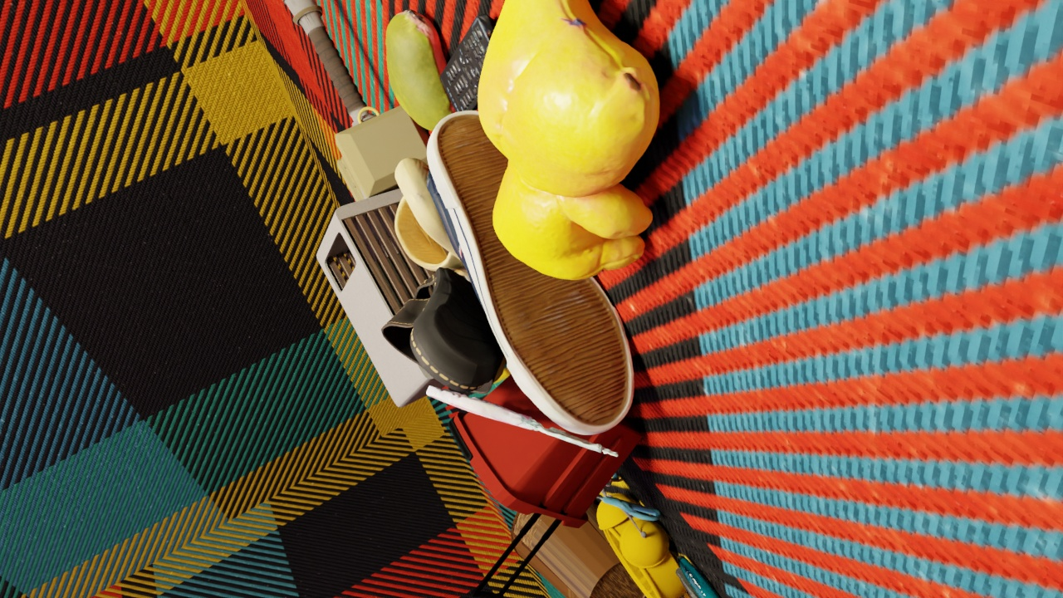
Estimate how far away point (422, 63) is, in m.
0.699
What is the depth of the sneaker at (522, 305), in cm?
67.0
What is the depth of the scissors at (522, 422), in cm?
58.7
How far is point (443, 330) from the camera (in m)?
0.674
